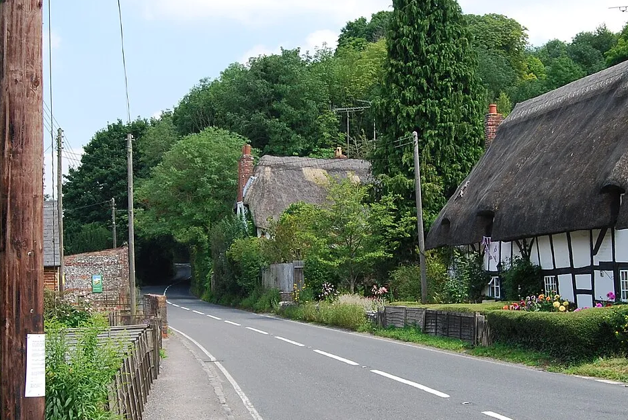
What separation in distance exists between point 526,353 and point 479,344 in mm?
3158

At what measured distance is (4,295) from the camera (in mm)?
5600

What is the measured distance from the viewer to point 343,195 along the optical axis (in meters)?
43.7

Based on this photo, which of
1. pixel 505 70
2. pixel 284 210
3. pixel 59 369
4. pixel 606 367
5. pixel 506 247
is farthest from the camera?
pixel 505 70

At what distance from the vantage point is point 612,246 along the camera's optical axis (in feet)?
78.9

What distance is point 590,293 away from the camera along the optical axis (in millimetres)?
25293

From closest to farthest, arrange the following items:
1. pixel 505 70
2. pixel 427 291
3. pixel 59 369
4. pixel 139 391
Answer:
pixel 59 369
pixel 139 391
pixel 427 291
pixel 505 70

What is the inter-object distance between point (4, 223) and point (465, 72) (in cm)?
4006

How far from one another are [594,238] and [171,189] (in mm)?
54134

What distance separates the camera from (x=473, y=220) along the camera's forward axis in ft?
103

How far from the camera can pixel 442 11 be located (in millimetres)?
44818

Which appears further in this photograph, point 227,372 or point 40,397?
point 227,372

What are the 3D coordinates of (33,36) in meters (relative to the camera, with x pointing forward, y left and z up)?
(5.73, 1.66, 1.02)

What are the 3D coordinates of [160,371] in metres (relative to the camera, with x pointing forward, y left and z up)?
(19.99, 3.27, -3.46)

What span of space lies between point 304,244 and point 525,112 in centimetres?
1752

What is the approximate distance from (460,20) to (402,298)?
48.6 ft

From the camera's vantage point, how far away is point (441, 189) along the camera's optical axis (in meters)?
43.0

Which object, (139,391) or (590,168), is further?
(590,168)

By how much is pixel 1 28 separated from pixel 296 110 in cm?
7525

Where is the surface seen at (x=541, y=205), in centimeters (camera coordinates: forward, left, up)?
(2610, -636, 12)

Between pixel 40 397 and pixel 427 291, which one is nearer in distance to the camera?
pixel 40 397

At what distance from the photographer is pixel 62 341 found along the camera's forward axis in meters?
8.23

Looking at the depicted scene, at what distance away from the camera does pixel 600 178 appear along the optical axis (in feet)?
77.1
